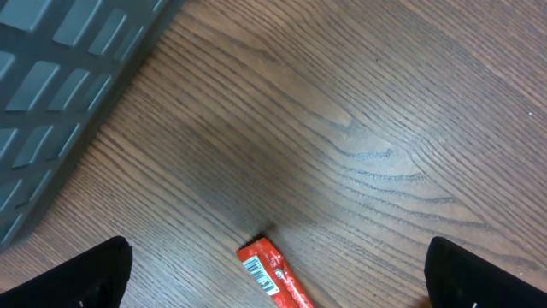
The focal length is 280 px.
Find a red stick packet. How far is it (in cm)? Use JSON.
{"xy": [265, 263], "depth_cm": 21.8}
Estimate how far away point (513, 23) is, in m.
0.207
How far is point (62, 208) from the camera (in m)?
0.231
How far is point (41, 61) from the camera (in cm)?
12.4
